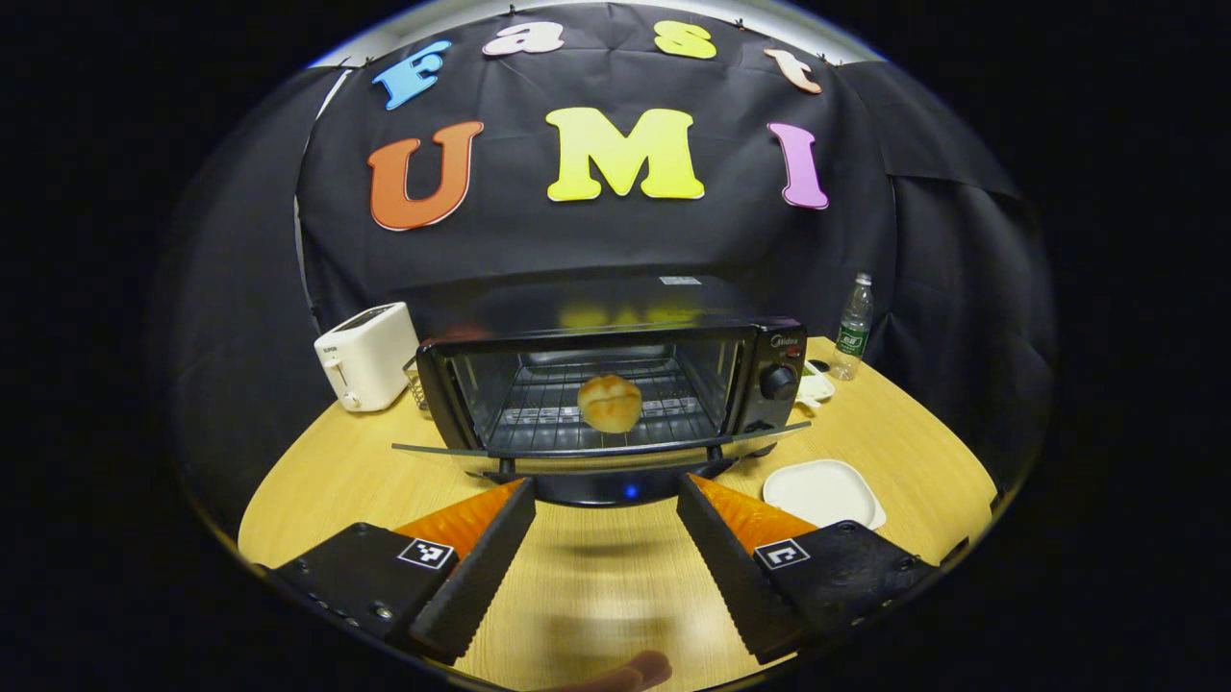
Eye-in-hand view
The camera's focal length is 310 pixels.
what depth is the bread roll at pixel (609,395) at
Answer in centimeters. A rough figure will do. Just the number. 28
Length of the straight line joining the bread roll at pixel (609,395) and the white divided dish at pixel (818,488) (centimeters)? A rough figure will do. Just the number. 25
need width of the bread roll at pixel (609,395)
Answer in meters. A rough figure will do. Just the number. 0.06
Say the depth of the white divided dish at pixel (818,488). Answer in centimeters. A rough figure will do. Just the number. 24
